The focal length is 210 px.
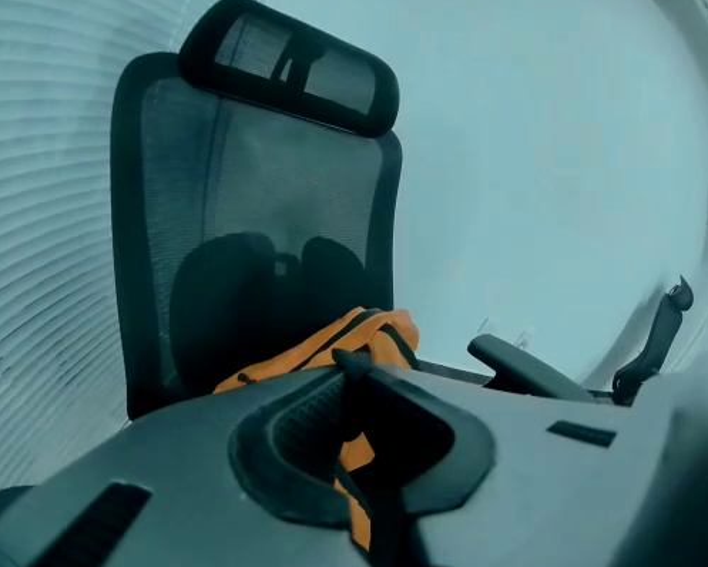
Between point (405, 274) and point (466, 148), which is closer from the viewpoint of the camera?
point (466, 148)

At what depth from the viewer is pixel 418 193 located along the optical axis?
0.64m

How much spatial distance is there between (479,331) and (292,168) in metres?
0.98

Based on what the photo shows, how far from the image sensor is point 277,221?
288 mm

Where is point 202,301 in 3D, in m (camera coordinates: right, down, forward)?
(-0.184, 0.026, 0.233)

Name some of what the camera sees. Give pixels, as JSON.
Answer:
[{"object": "bag", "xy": [375, 334]}]

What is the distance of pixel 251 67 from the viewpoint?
7.61 inches

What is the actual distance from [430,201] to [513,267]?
44.1 cm

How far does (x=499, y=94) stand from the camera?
44.8 cm

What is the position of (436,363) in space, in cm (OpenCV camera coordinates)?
(40.8, 40.7, 101.8)

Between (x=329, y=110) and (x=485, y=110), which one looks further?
(x=485, y=110)

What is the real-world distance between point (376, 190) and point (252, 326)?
33.0 centimetres

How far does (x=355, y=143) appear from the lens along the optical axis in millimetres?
355

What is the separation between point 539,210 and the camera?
0.61 m

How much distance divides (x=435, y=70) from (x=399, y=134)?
24.1 cm

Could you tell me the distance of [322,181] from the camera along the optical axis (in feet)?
1.07

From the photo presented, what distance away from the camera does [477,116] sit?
0.50 m

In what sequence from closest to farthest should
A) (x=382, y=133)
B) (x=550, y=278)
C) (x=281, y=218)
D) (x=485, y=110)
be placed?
(x=281, y=218) < (x=382, y=133) < (x=485, y=110) < (x=550, y=278)
